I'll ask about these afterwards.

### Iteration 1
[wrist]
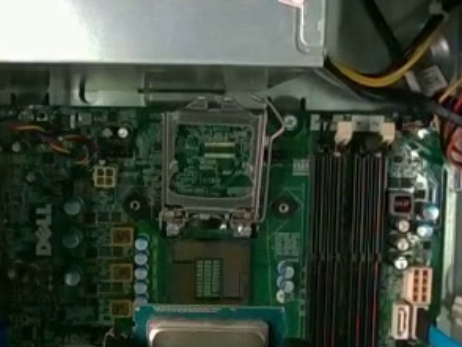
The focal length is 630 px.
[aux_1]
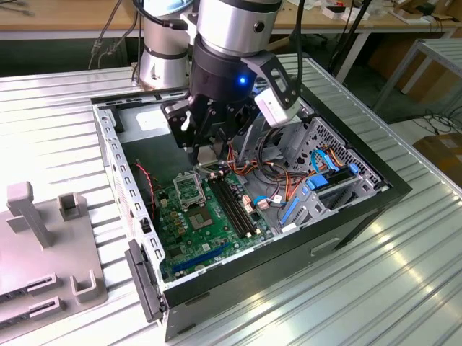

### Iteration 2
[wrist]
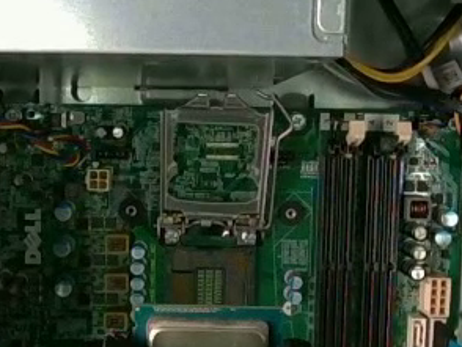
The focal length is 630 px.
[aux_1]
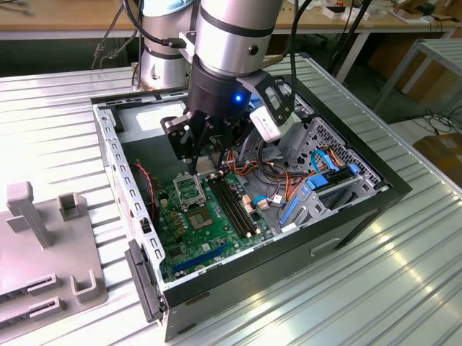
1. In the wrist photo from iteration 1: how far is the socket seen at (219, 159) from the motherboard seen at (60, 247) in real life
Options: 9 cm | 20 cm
9 cm
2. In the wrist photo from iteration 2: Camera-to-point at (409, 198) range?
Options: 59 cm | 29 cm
29 cm
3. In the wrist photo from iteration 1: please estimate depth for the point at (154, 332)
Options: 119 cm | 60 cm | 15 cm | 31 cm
15 cm
